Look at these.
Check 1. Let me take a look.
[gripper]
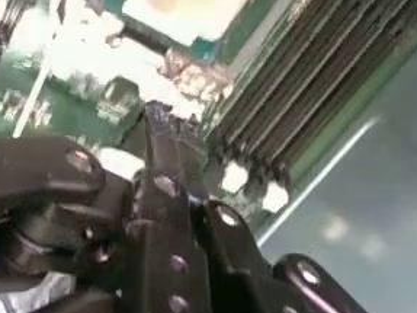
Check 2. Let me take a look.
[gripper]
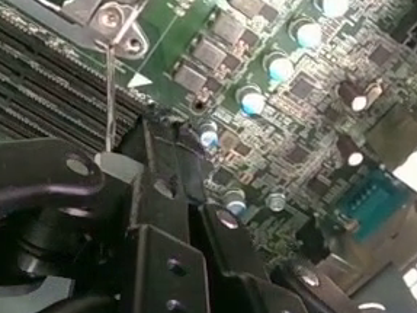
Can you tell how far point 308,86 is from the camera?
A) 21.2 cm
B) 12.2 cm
A) 21.2 cm

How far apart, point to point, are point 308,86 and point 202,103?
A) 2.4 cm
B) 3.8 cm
B) 3.8 cm

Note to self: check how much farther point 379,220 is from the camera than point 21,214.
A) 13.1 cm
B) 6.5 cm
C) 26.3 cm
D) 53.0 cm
A) 13.1 cm

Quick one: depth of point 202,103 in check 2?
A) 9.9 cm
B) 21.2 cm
B) 21.2 cm

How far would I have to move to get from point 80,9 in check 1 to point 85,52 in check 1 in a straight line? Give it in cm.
1.5 cm

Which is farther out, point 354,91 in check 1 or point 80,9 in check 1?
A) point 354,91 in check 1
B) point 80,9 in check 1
A) point 354,91 in check 1

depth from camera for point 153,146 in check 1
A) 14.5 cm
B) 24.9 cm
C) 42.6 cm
A) 14.5 cm

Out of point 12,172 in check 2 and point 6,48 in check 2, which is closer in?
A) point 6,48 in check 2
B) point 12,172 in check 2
B) point 12,172 in check 2

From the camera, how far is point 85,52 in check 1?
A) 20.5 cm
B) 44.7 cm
A) 20.5 cm

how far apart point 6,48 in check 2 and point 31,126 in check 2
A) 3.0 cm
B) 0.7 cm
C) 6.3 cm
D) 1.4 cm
A) 3.0 cm

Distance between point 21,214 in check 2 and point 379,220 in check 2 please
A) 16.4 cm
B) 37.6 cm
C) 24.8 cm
A) 16.4 cm

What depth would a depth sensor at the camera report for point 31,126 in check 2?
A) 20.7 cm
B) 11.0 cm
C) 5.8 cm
A) 20.7 cm

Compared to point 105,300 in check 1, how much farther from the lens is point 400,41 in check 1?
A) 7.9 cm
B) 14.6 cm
B) 14.6 cm

